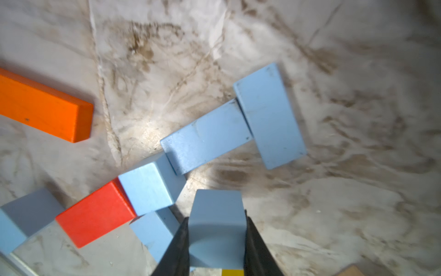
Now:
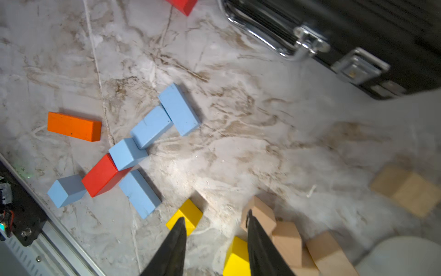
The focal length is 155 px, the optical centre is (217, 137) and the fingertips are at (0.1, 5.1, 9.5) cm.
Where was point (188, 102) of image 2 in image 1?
[293, 109]
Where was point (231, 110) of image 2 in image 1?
[358, 134]
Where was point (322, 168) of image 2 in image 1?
out of view
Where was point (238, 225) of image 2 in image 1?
out of view
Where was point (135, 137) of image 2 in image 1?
[171, 153]
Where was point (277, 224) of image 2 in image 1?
out of view
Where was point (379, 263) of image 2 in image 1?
out of view
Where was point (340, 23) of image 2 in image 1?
out of view
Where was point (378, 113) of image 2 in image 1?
out of view
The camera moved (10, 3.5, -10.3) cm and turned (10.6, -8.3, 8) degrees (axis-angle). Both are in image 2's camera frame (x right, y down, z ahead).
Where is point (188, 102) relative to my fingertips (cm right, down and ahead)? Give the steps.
In image 1: (293, 109)
Lens distortion: small
Corrected for the turn = (293, 109) rotated by (-10.6, 8.3, -8) degrees = (318, 124)
Shift in x = 318 - 188 = 130 px
Pixels from centre = 318 - 217 = 101 px
Depth = (focal length × move right - pixels from centre × move ahead) / shift = (155 × 10 - 101 × (-10.3)) / 130 = (1550 - (-1040.3)) / 130 = 2590.3 / 130 = 19.9 cm
Right of the camera ≈ -3.7 cm
Down from the camera ≈ -4.1 cm
Offset = (right, down, depth) - fingertips = (-3.7, -4.1, 19.9) - (0.1, 5.1, 9.5) = (-3.8, -9.2, 10.4) cm
Is that point where the fingertips would close? no
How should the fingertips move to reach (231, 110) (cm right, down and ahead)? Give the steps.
In image 1: (358, 134)
Lens distortion: small
Corrected for the turn = (358, 134) rotated by (-10.6, 8.3, -8) degrees = (406, 140)
Shift in x = 406 - 231 = 175 px
Pixels from centre = 406 - 217 = 189 px
Depth = (focal length × move right - pixels from centre × move ahead) / shift = (155 × 10 - 189 × (-10.3)) / 175 = (1550 - (-1946.7)) / 175 = 3496.7 / 175 = 20.0 cm
Right of the camera ≈ 1.8 cm
Down from the camera ≈ -3.3 cm
Offset = (right, down, depth) - fingertips = (1.8, -3.3, 20.0) - (0.1, 5.1, 9.5) = (1.7, -8.4, 10.5) cm
Is that point where the fingertips would close? no
